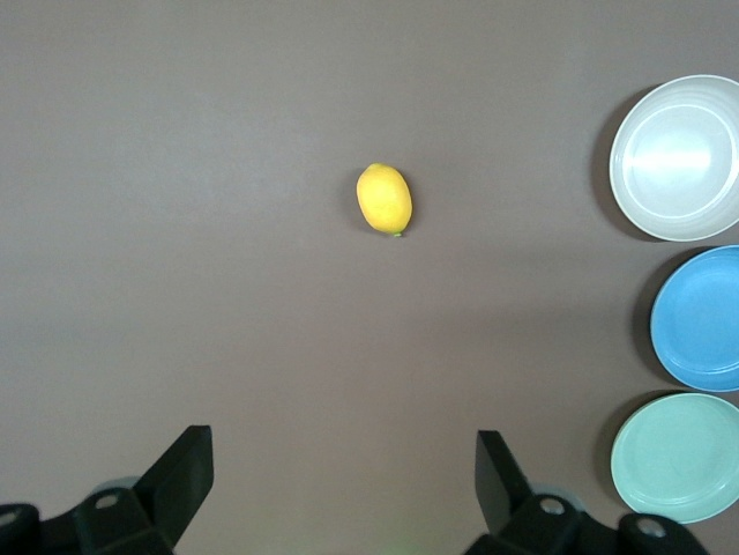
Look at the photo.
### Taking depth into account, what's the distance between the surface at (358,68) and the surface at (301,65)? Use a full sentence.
Measured in 3D, the distance from the surface at (358,68) to the surface at (301,65) is 0.071 m.

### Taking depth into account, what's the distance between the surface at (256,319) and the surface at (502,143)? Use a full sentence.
Measured in 3D, the distance from the surface at (256,319) to the surface at (502,143) is 0.401 m.

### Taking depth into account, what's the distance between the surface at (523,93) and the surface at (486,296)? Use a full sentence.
Measured in 3D, the distance from the surface at (523,93) to the surface at (486,296) is 0.263 m.

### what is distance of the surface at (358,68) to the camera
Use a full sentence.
Seen from the camera, the surface at (358,68) lies at a depth of 0.557 m.

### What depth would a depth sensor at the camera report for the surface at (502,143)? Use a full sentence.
The surface at (502,143) sits 0.569 m from the camera.

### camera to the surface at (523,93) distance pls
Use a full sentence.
The surface at (523,93) appears at a camera distance of 0.557 m.

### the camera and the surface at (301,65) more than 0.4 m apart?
Yes

